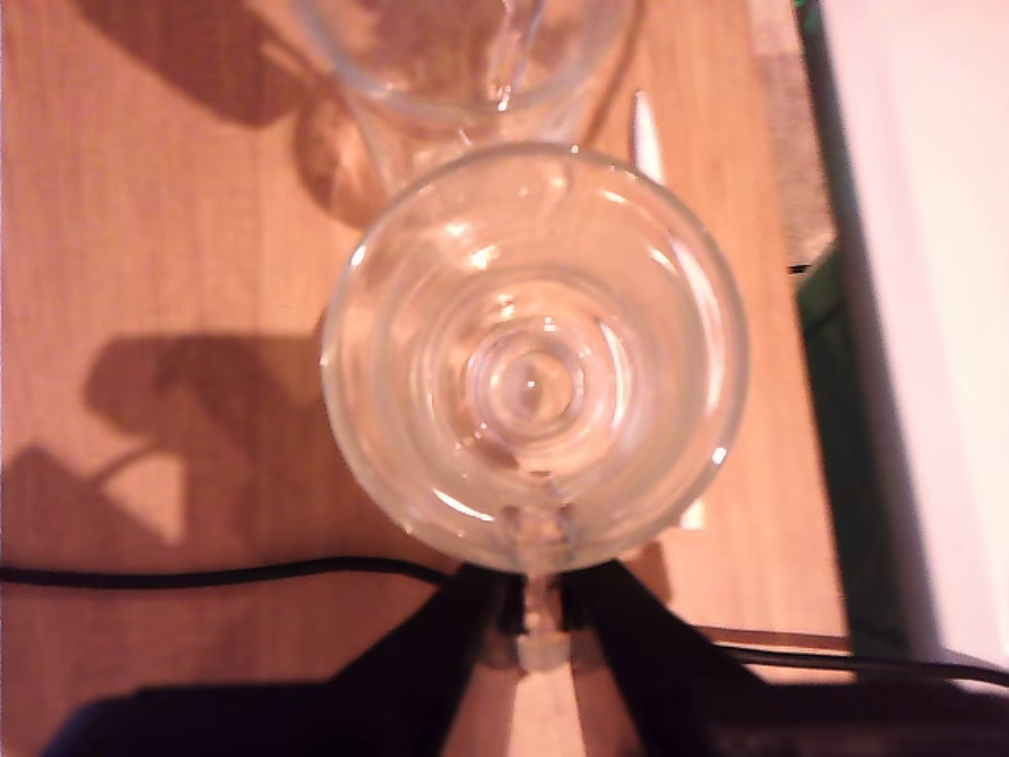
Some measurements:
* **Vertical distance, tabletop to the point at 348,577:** 0.0 centimetres
